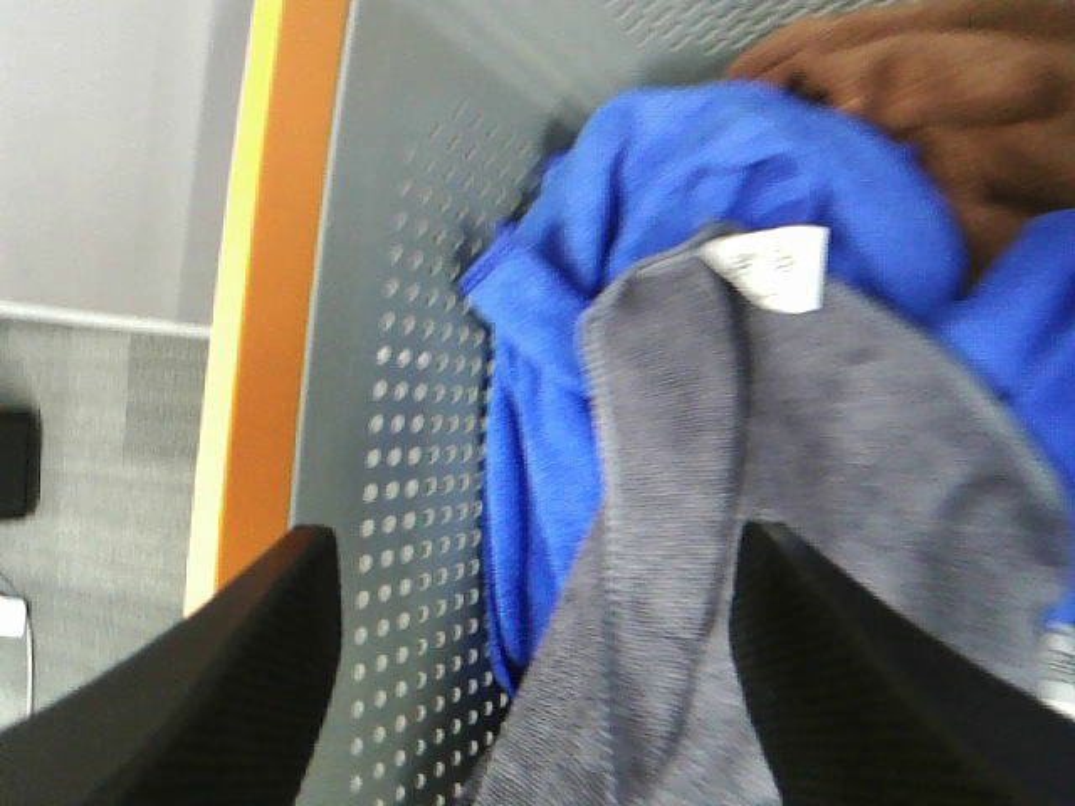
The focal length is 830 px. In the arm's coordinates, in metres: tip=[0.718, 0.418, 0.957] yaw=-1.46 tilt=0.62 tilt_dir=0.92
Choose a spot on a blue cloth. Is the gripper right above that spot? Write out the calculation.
Blue cloth: at (707, 185)
Spot straight below the gripper: (743, 495)
Offset right in the picture ≈ -0.013 m
Offset up in the picture ≈ 0.098 m
Picture right, in the arm's axes = (cos(yaw), sin(yaw)) = (cos(-1.46), sin(-1.46)) = (0.111, -0.994)
Picture up, in the arm's axes = (-sin(yaw), cos(yaw)) = (0.994, 0.111)
Move = offset right × picture right + offset up × picture up = -0.013 × (0.111, -0.994) + 0.098 × (0.994, 0.111) = (0.096, 0.024) m
Goal = tip + move = (0.718, 0.418) + (0.096, 0.024) = (0.814, 0.442) m
Length of the move = √(0.096² + 0.024²) = 0.099 m
Lined up (within 0.02 m)? 0.099 ≥ 0.02, so no
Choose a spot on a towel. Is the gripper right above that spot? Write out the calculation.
Towel: at (805, 504)
Spot straight below the gripper: (743, 495)
Offset right in the picture ≈ 0.018 m
Offset up in the picture ≈ -0.001 m
Picture right, in the arm's axes = (cos(yaw), sin(yaw)) = (cos(-1.46), sin(-1.46)) = (0.111, -0.994)
Picture up, in the arm's axes = (-sin(yaw), cos(yaw)) = (0.994, 0.111)
Move = offset right × picture right + offset up × picture up = 0.018 × (0.111, -0.994) + (-0.001) × (0.994, 0.111) = (0.001, -0.018) m
Goal = tip + move = (0.718, 0.418) + (0.001, -0.018) = (0.719, 0.400) m
Length of the move = √(0.001² + (-0.018)²) = 0.018 m
Lined up (within 0.02 m)? 0.018 < 0.02, so yes
